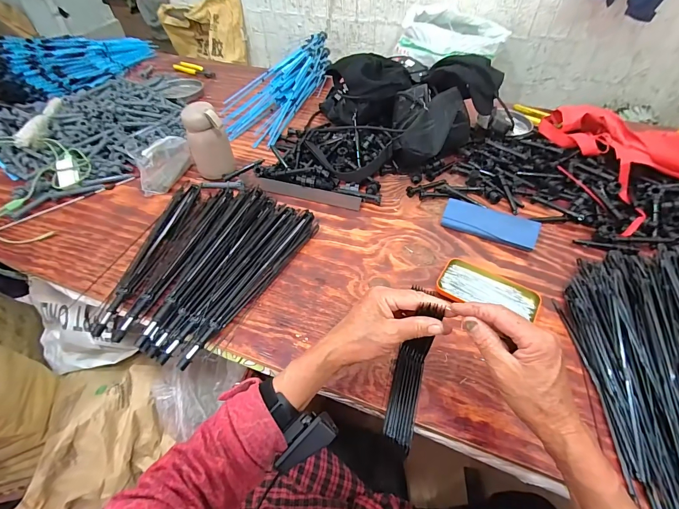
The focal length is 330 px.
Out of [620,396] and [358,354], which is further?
[620,396]

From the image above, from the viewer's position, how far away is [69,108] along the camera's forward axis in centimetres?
79.0

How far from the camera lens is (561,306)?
0.502 meters

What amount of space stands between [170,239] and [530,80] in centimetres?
163.3

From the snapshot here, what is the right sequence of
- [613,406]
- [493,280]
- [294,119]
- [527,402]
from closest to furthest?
[527,402] → [613,406] → [493,280] → [294,119]

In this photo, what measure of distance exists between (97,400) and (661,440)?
3.003ft

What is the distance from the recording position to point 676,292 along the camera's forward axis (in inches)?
17.23

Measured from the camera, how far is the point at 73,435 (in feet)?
2.134

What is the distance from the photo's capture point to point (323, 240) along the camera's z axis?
1.995 ft

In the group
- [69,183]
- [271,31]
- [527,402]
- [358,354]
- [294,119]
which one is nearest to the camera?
[527,402]

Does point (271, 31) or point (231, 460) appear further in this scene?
point (271, 31)

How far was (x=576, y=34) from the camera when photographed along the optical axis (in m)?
1.316

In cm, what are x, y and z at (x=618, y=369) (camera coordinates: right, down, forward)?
(35.6, 14.7, 42.6)

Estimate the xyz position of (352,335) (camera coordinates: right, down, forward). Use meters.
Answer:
(0.014, 0.087, 0.358)

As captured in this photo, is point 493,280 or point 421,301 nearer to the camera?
point 421,301

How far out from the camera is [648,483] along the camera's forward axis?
361mm

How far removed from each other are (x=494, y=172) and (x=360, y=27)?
1.309m

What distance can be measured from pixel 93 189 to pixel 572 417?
87.8 cm

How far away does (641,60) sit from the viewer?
129.7 centimetres

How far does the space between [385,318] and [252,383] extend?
0.532ft

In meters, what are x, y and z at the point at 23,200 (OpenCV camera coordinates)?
(-0.624, -0.106, 0.659)

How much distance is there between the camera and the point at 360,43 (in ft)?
5.402

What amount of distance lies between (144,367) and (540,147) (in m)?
0.998
